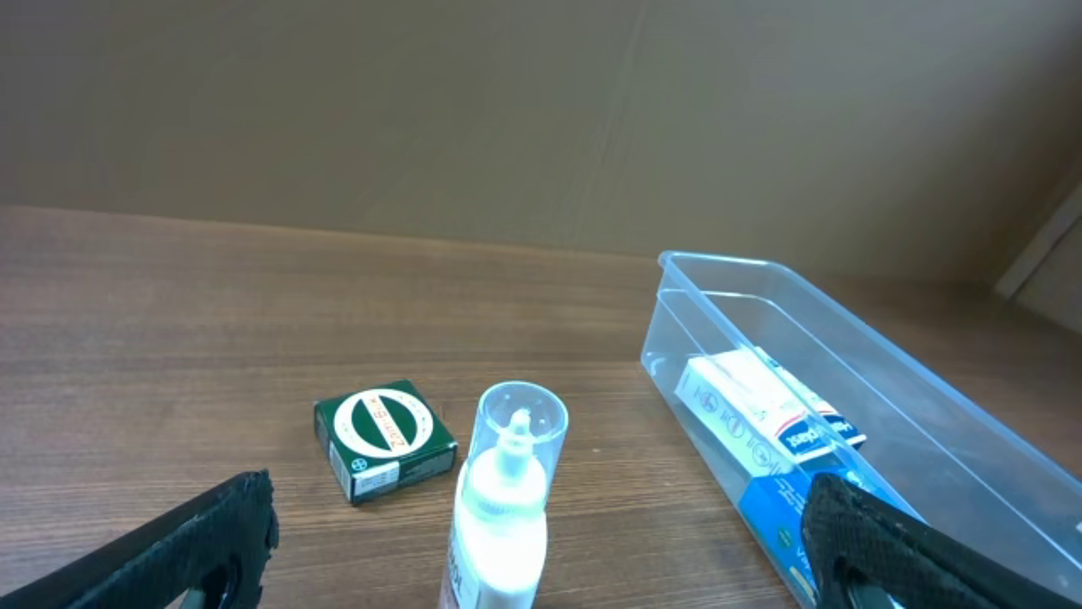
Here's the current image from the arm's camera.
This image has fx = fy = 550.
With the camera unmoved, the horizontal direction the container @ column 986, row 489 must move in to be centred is left.
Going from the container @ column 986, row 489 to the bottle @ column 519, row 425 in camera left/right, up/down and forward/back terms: 10.3 in left, 2.6 in up and 5.2 in back.
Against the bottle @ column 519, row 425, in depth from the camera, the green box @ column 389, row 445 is farther.
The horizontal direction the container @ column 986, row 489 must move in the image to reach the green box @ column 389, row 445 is left.
